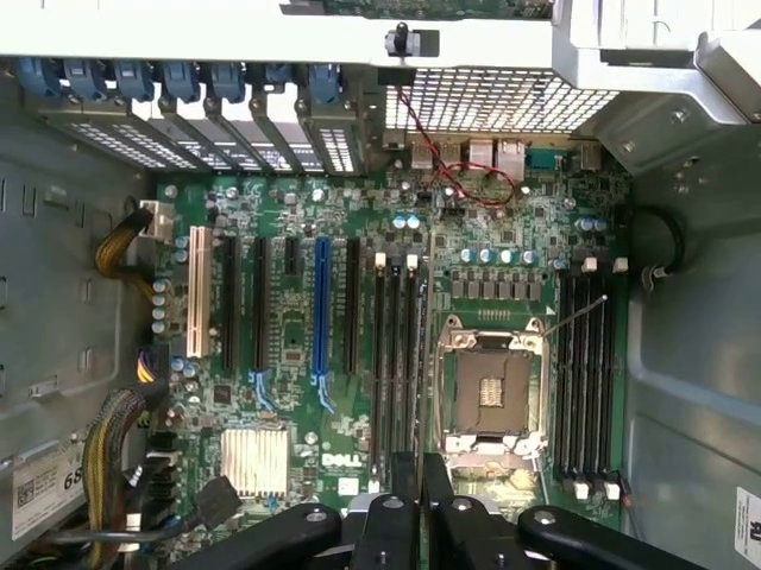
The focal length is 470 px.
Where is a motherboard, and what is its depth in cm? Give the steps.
Pixel: (347, 321)
Opposite edges: (170, 365), (624, 335)
Apparent span = sqrt((624 - 170)^2 + (365 - 335)^2) = 455 px
Real span: about 30.8 cm
Distance = focal length * real span / apparent span = 470 * 30.8 / 455 = 31.8 cm
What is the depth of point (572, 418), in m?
0.32
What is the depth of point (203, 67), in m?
0.20
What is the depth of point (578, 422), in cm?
31.7
